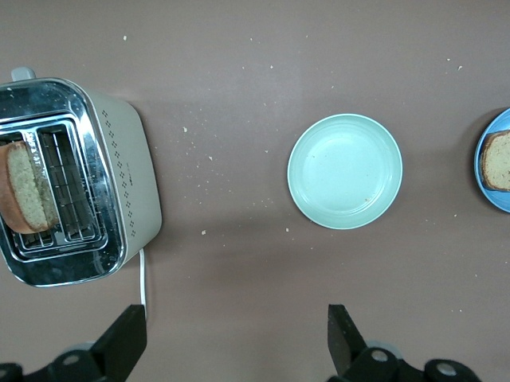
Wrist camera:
If the toaster were slid straight up to the top edge of the photo, would it still be in the left half?
(A) yes (B) no
(A)

Which side of the frame should the arm head for if it wants to avoid the toaster: right or left?
(A) right (B) left
(A)

